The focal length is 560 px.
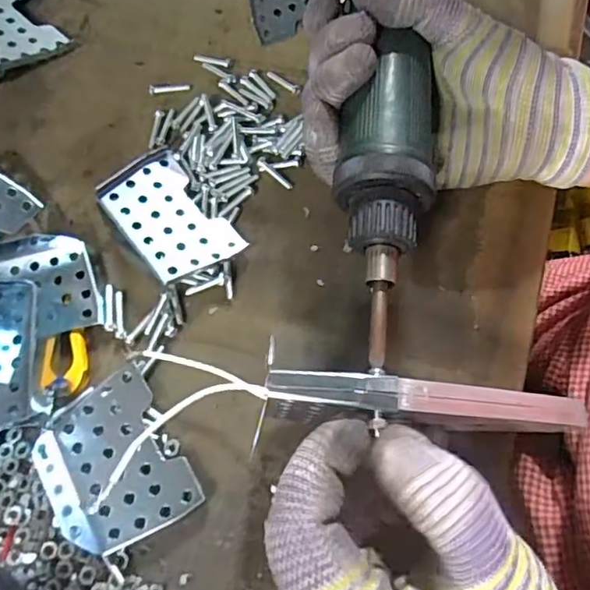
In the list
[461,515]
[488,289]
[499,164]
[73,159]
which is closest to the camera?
[461,515]

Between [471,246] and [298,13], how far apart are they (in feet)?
0.57

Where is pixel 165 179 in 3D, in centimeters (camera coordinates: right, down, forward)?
(-6.5, -6.3, 29.4)

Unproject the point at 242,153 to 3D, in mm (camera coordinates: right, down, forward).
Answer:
(-26, -79, 298)

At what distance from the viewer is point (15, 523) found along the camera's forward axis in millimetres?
274

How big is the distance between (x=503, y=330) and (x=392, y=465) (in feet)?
0.39

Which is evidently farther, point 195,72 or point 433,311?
point 195,72

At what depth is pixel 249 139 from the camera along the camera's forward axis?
0.991ft

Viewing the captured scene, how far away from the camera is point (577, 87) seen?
0.766 ft

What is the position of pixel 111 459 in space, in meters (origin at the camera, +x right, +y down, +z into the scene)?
(-0.077, 0.068, 0.270)

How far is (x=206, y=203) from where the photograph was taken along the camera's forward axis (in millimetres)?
296

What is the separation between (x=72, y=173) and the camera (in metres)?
0.32

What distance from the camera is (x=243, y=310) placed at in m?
0.28

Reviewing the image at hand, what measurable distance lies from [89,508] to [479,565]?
16.8 centimetres

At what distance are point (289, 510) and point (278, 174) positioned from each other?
17.3 centimetres

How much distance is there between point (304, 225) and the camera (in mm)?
292

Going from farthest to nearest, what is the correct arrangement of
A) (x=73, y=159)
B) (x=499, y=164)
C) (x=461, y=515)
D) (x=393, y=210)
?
(x=73, y=159)
(x=499, y=164)
(x=393, y=210)
(x=461, y=515)

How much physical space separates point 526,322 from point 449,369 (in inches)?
1.76

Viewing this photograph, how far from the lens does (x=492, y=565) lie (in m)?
0.17

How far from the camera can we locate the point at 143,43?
328mm

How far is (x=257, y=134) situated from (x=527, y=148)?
0.14 metres

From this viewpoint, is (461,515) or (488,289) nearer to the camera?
(461,515)
